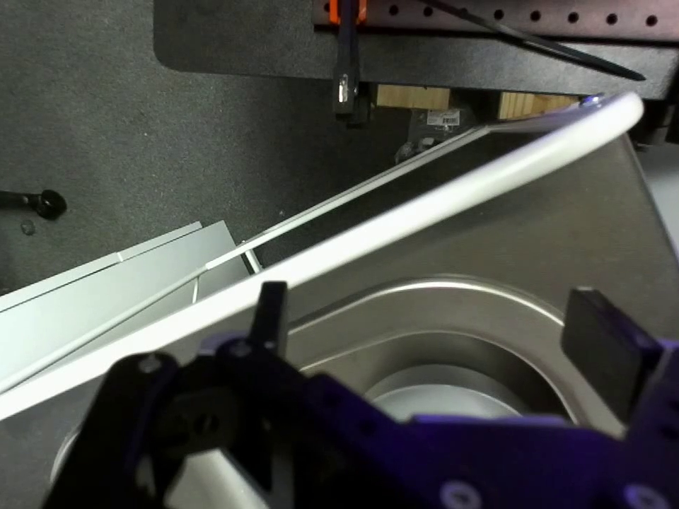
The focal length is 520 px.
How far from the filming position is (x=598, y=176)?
0.268 meters

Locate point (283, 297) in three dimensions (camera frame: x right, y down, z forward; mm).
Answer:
(-16, 12, 145)

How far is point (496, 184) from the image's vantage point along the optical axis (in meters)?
0.216

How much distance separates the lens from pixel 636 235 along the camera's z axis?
0.887 ft

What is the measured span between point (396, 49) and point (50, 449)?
40.6 centimetres

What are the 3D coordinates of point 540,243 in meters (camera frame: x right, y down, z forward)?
(0.106, -0.006, 0.279)

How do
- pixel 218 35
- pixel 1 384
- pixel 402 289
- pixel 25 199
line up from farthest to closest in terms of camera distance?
pixel 25 199 > pixel 1 384 > pixel 218 35 > pixel 402 289

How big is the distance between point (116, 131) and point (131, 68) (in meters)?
0.180

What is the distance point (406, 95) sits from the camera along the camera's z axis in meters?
1.106

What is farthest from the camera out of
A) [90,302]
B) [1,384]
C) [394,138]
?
[394,138]

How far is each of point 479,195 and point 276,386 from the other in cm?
14.9

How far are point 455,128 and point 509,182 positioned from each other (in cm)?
97.6

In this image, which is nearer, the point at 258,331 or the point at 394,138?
the point at 258,331

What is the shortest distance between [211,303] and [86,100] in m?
1.456

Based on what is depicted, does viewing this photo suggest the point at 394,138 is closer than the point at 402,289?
No

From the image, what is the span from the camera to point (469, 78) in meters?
0.414

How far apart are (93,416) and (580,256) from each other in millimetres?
253

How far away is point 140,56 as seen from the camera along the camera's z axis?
1403 millimetres

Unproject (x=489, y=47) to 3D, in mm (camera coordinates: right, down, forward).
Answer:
(115, -160, 406)

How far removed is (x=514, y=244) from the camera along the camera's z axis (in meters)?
0.282

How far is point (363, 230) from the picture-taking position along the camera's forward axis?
23.2 cm

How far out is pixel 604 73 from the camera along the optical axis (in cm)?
39.4

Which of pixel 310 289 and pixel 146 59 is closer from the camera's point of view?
pixel 310 289
